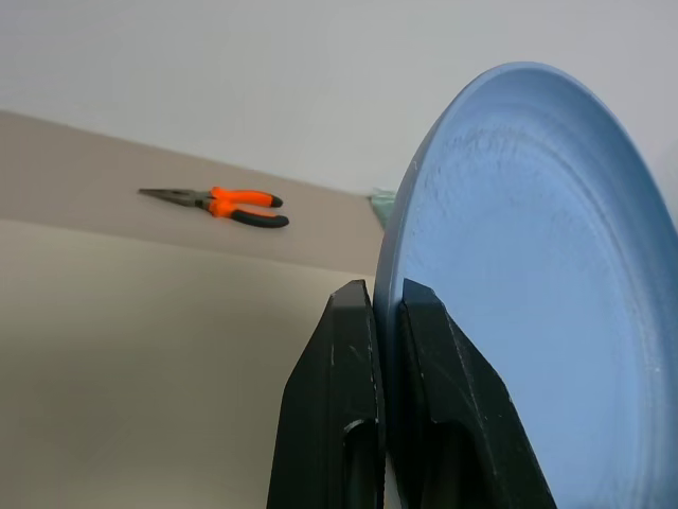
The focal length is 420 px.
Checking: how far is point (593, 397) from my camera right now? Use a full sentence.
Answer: The picture puts point (593, 397) at a depth of 174 millimeters.
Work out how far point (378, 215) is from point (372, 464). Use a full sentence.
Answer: The Euclidean distance from point (378, 215) to point (372, 464) measures 570 millimeters.
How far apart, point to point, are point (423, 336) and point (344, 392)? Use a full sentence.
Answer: The distance from point (423, 336) to point (344, 392) is 18 millimeters.
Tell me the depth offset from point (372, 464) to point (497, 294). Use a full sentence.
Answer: Relative to the camera, point (497, 294) is deeper than point (372, 464) by 79 millimeters.
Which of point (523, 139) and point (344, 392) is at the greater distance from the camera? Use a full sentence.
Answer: Seen from the camera, of point (523, 139) and point (344, 392) the further one is point (523, 139).
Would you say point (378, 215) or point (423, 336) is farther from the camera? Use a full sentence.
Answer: Of point (378, 215) and point (423, 336), the camera is farther from point (378, 215).
